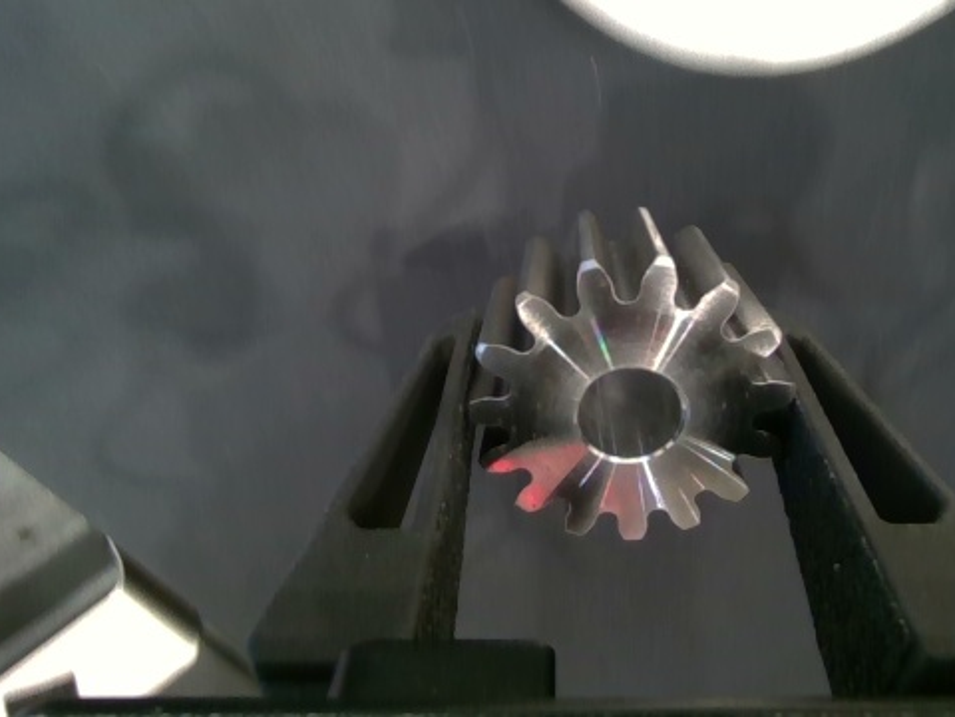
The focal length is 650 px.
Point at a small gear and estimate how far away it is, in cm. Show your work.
Position in the image: (645, 379)
Opposite edges: (530, 510), (734, 273)
Span in the image = √((734 − 530)² + (510 − 273)²) = 313 px
True span ≈ 4.9 cm
Distance from the camera = focal length × true span / span in the image = 650 × 4.9 / 313 = 10.2 cm
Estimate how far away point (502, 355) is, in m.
0.095
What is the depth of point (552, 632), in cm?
24.5
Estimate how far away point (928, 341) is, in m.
0.180
